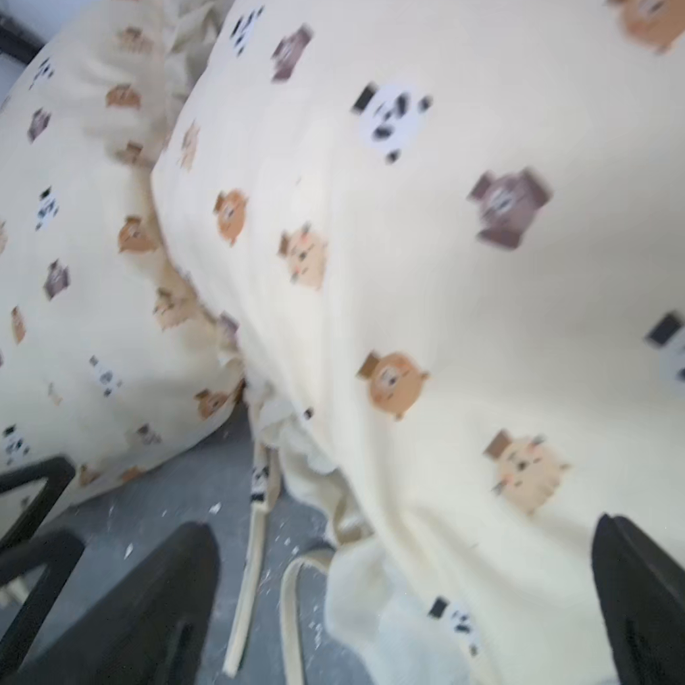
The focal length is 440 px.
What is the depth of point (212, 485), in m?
0.361
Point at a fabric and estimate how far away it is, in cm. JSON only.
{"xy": [90, 365], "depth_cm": 35.1}
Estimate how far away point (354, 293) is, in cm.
19.9
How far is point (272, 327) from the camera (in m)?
0.239
